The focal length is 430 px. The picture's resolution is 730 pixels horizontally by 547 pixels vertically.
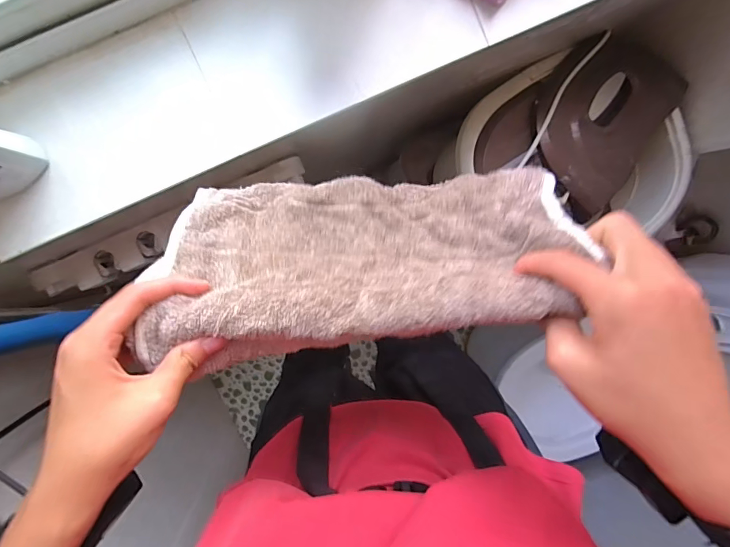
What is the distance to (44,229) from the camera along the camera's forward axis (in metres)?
0.463

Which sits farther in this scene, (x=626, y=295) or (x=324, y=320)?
(x=324, y=320)

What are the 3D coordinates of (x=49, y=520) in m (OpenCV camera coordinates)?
(-0.179, 0.140, 0.235)

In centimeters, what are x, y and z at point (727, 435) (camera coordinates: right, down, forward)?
(18.9, 8.5, 23.2)

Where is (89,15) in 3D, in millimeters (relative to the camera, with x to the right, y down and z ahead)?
(-276, -259, 417)

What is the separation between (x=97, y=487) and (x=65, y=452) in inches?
1.08

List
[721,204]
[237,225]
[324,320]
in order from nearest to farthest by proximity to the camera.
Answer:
[324,320] → [237,225] → [721,204]

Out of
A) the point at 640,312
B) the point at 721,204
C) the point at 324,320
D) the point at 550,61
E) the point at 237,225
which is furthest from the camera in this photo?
the point at 721,204

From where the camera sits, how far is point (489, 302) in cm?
27.0

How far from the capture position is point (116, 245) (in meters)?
0.603

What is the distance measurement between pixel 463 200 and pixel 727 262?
111.6 centimetres

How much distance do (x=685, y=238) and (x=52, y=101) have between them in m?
1.472

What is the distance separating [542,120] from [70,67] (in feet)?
2.073

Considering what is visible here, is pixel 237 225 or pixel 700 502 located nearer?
pixel 700 502

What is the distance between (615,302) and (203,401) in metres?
1.264

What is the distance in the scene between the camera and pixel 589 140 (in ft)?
2.221

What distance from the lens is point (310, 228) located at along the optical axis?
350 millimetres

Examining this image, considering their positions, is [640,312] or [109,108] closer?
[640,312]

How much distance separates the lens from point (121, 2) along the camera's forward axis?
1.382 ft

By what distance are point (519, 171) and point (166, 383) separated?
0.313 meters

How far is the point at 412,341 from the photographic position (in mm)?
765

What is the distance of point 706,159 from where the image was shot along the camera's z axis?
3.706 feet

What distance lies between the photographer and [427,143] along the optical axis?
111.7cm
